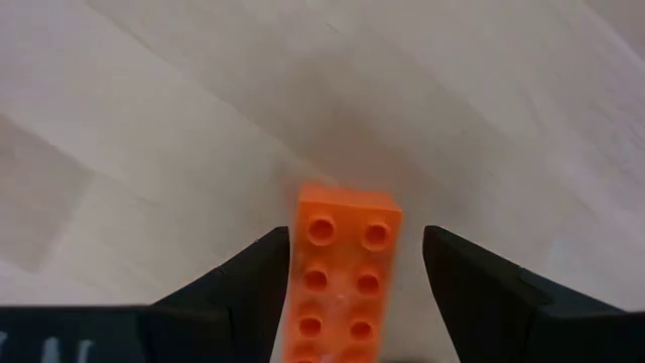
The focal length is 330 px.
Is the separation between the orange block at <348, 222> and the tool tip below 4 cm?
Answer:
Yes.
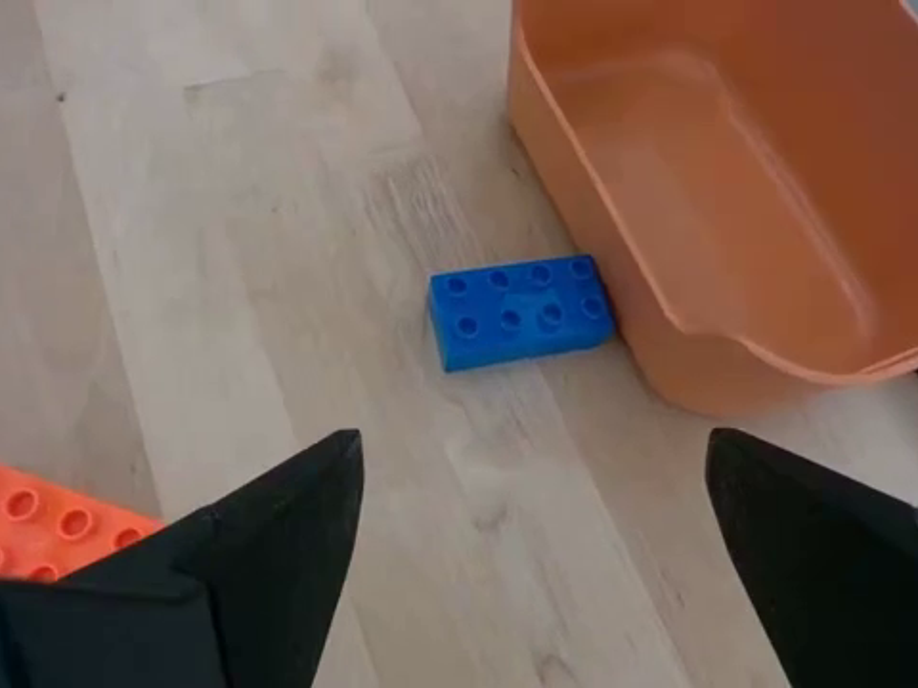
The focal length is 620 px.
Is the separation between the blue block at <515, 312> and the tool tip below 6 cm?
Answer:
No.
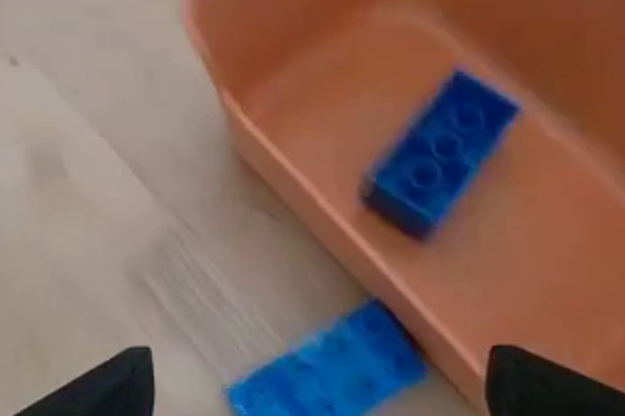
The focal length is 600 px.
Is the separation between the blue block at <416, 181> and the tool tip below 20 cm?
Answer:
Yes.
